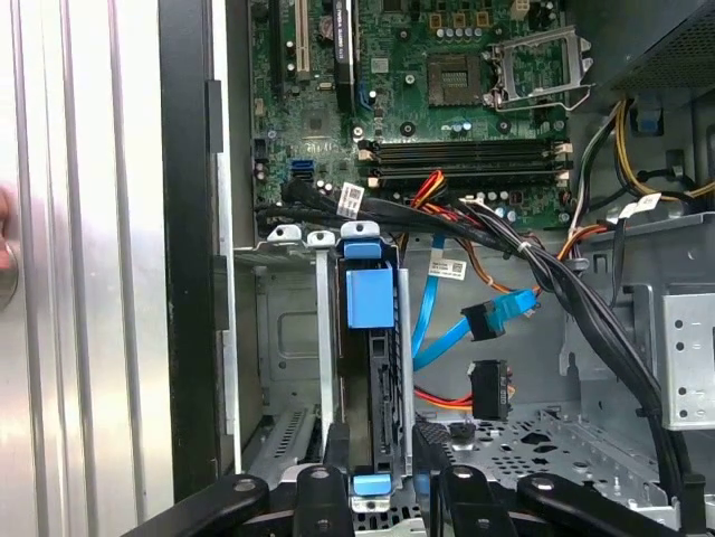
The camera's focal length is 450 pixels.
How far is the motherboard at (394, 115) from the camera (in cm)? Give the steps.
Real size ~ 24.4 cm
Opposite edges: (253, 115), (566, 115)
Size in the image = 566 - 253 = 313 px
Distance = focal length * real size / size in the image = 450 * 24.4 / 313 = 35.1 cm
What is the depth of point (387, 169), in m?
0.334
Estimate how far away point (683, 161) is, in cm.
35.3
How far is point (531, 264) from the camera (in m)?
0.276
